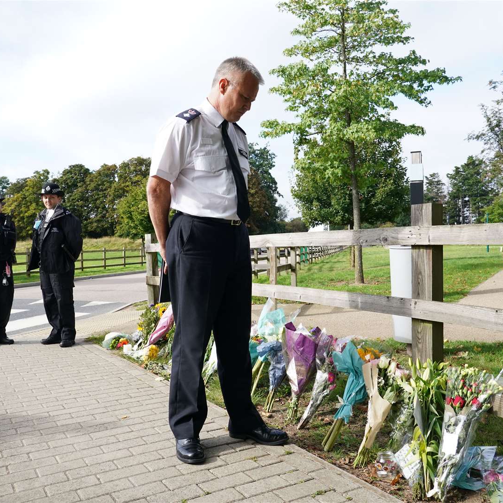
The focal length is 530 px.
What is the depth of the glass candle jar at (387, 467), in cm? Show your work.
Endpoints: (387, 450), (387, 480)
Real size: about 16.4 cm
Size in pixels = 480 - 450 = 30 px
Depth = focal length * real size / size in pixels = 530 * 16.4 / 30 = 289.7 cm
